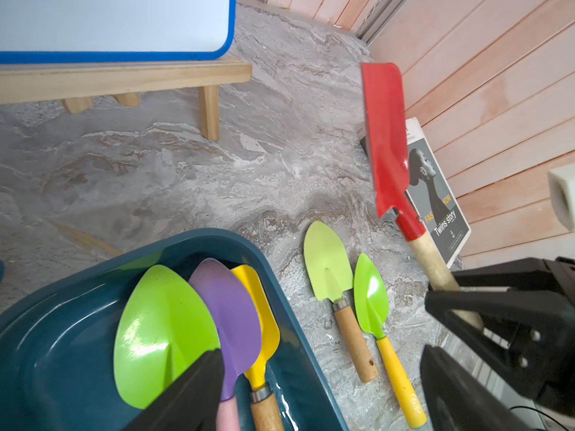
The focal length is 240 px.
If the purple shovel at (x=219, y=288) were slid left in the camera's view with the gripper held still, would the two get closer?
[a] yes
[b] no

b

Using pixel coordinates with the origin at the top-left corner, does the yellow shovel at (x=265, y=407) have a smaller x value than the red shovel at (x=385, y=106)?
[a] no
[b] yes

b

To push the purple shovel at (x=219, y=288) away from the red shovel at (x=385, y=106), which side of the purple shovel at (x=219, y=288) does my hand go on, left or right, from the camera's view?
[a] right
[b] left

a

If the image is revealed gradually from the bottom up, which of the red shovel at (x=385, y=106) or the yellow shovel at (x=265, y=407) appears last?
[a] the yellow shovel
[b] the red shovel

b

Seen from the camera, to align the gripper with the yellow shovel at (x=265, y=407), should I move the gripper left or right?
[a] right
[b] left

b

